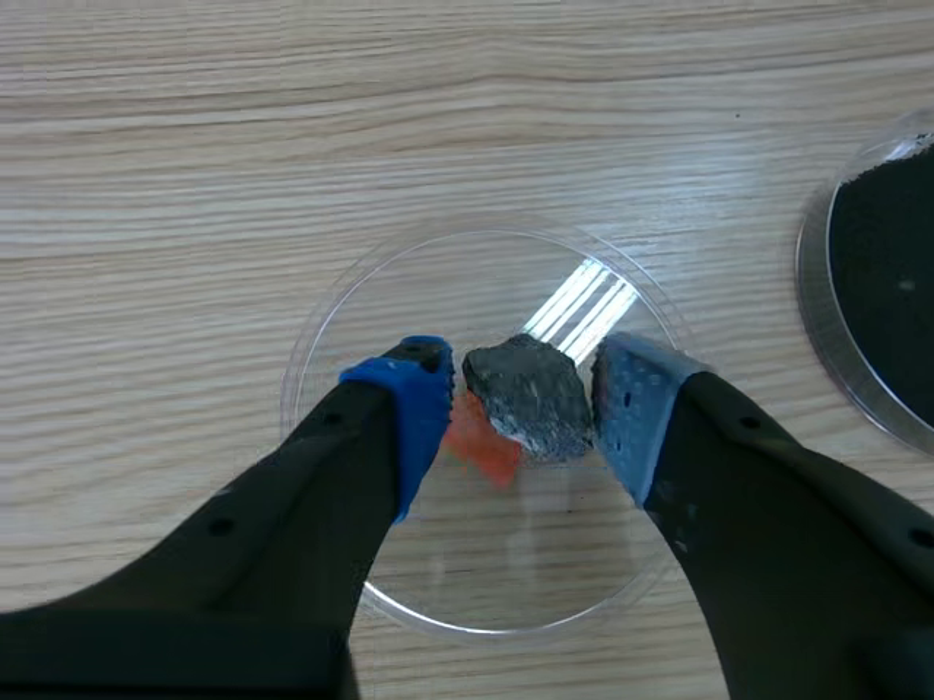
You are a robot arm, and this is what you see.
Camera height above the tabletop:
13.1cm.
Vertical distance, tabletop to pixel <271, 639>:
7.5cm.
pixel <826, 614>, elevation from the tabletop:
5.2cm.
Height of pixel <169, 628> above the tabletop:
7.5cm.
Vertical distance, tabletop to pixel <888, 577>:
6.2cm.
